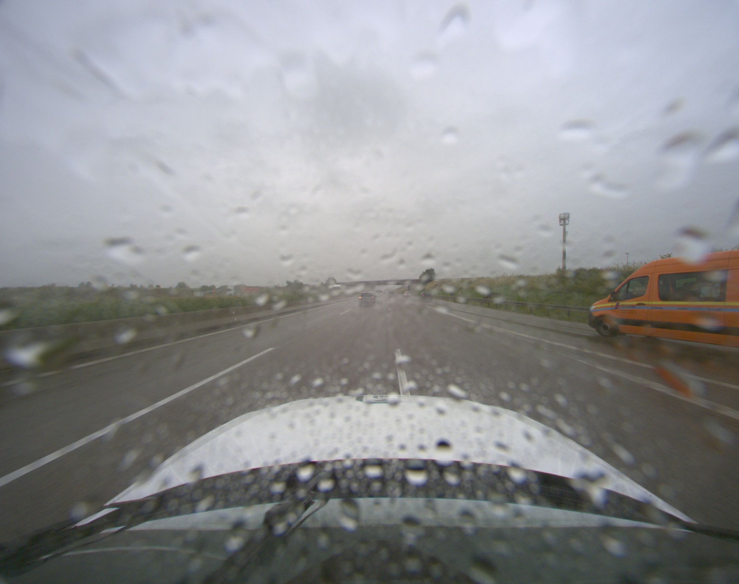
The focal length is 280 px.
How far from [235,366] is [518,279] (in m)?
36.4

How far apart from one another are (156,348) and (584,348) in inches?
459

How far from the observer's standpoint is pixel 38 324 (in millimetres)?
6774

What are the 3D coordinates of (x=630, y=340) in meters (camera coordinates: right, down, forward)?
(7.92, 1.54, 8.56)

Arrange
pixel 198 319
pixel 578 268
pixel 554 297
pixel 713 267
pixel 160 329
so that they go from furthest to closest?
pixel 578 268
pixel 554 297
pixel 198 319
pixel 160 329
pixel 713 267

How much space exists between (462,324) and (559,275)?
806 inches

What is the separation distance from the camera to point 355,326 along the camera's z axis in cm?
1184

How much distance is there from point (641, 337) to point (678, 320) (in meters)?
1.00

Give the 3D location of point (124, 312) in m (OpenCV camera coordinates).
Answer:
(-8.28, 0.71, 9.16)

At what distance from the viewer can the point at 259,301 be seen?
720 inches

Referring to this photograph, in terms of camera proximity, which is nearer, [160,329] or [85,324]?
[85,324]

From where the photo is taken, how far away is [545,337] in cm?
875

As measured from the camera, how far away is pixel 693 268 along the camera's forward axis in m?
7.28

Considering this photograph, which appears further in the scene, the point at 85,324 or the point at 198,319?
the point at 198,319

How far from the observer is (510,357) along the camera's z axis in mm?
6169

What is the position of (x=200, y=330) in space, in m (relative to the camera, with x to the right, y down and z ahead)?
(-7.34, 1.69, 11.67)

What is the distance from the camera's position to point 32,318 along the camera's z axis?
6652 mm

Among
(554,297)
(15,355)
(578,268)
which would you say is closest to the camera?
(15,355)

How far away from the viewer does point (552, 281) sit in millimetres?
26891

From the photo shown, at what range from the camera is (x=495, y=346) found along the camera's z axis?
7.31 m

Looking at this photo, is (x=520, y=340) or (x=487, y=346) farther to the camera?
(x=520, y=340)

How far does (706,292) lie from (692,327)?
3.16ft

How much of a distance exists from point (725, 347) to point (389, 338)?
8.11 m
